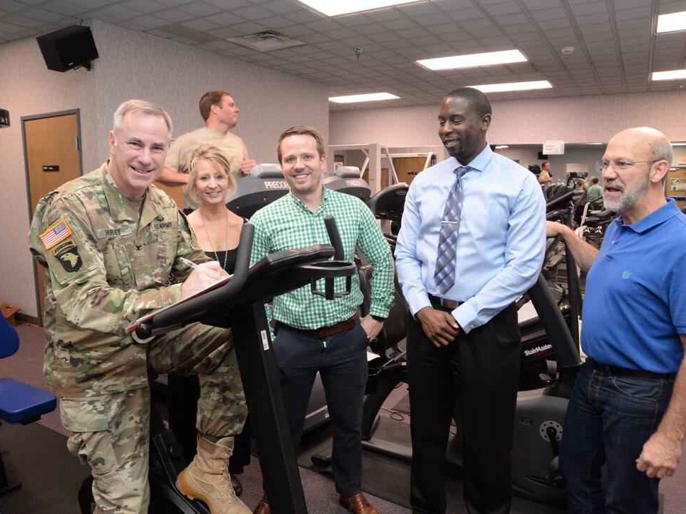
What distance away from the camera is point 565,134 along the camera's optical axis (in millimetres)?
10144

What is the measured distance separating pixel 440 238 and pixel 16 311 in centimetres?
580

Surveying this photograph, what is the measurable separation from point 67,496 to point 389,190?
7.76 ft

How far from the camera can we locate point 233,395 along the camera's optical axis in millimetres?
1684

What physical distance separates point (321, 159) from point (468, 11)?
12.8 ft

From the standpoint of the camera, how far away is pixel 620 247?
165 cm

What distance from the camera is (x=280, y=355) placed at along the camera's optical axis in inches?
79.5

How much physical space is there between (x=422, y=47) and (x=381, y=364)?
4892mm

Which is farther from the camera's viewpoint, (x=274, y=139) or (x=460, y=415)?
(x=274, y=139)

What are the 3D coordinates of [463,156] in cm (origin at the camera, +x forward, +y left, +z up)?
(196, -47, 39)

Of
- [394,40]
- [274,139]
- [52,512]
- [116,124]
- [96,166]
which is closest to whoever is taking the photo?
[116,124]

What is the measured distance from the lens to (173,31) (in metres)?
5.52

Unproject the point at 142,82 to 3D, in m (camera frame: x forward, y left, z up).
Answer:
(5.51, 2.21, 1.92)

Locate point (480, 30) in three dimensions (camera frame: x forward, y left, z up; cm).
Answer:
(574, -156, 258)

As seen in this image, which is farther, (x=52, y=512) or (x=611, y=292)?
(x=52, y=512)

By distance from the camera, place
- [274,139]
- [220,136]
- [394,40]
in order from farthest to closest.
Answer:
1. [274,139]
2. [394,40]
3. [220,136]

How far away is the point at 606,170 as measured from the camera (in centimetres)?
171

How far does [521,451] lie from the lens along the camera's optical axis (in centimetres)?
237

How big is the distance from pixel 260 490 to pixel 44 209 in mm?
1740

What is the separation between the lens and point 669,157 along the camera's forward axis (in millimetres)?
1604

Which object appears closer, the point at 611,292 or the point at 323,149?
the point at 611,292

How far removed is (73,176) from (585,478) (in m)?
5.36

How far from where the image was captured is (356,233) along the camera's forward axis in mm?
2136
